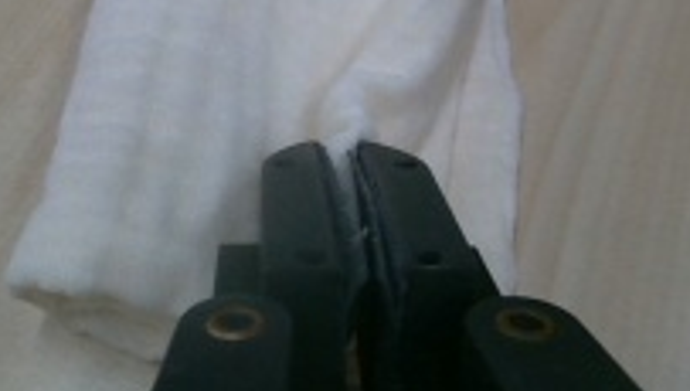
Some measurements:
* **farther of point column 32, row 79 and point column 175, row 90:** Point column 32, row 79.
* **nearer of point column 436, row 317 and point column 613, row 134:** Point column 436, row 317.
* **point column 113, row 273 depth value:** 90 mm.
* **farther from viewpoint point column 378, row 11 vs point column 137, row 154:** Point column 378, row 11.
